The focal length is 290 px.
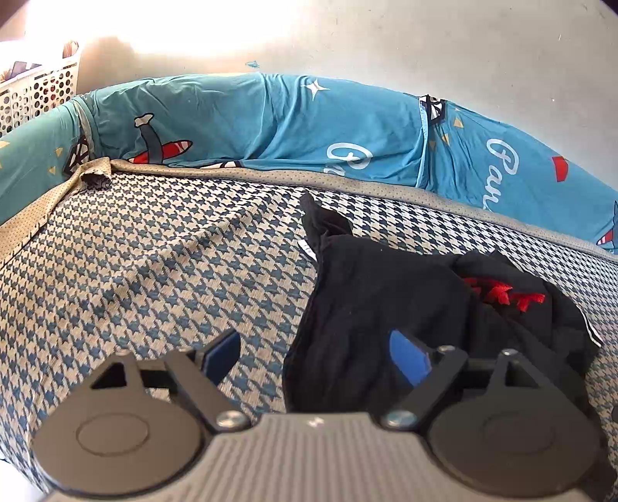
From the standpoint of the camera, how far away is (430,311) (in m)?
0.24

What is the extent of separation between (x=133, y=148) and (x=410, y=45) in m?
0.57

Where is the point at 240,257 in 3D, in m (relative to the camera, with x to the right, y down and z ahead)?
(-0.087, -0.011, 0.324)

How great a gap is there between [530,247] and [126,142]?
802 millimetres

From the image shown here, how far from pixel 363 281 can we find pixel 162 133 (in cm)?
46.7

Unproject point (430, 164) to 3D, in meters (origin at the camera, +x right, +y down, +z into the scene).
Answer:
(0.195, -0.176, 0.445)

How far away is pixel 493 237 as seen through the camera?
413 millimetres

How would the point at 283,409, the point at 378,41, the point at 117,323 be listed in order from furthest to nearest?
the point at 378,41, the point at 117,323, the point at 283,409

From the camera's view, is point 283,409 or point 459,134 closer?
point 283,409

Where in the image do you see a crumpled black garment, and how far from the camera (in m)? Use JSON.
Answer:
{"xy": [379, 301], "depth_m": 0.248}

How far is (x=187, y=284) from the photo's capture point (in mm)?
287

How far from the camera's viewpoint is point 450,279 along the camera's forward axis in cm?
24.4

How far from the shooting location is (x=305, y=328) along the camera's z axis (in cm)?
24.9

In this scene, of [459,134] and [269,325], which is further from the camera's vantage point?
[459,134]

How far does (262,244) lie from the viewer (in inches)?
13.54

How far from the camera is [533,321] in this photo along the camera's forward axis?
279mm

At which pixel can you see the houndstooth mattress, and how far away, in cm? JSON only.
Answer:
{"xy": [155, 270], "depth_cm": 28.5}

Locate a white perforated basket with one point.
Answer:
(35, 92)

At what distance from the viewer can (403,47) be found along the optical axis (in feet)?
1.32

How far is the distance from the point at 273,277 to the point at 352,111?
0.31 metres
